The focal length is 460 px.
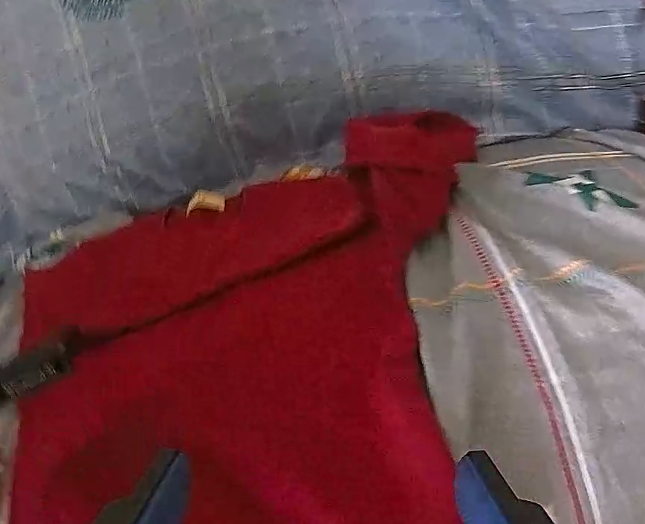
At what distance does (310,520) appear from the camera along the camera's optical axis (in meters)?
0.237

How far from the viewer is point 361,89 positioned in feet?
1.654

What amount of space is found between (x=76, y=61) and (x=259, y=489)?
528 millimetres

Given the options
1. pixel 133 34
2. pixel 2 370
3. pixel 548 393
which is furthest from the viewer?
pixel 133 34

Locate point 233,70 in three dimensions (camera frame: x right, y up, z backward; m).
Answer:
(-0.101, 0.226, -0.493)

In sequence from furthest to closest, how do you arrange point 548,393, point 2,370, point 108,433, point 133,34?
point 133,34 → point 108,433 → point 548,393 → point 2,370

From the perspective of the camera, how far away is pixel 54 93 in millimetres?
485

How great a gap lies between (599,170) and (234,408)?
43.1cm

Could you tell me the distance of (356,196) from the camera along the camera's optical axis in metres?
0.416

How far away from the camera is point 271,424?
0.285 m

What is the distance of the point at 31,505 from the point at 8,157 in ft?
1.488

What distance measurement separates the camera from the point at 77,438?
1.010 feet

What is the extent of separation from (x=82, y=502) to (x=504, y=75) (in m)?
0.599

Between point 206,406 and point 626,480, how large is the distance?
292mm

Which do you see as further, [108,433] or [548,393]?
[108,433]

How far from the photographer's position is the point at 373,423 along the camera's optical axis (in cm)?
26.9

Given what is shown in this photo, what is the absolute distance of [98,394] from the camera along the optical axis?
0.333m

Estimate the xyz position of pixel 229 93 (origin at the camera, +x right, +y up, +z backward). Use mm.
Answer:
(-106, 200, -502)

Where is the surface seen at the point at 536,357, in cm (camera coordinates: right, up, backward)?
(14.8, -6.1, -28.5)

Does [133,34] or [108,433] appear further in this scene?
[133,34]

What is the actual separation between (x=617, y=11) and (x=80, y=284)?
73.8 cm

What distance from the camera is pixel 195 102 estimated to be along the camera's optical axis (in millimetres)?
504

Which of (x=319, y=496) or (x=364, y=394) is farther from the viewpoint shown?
(x=364, y=394)
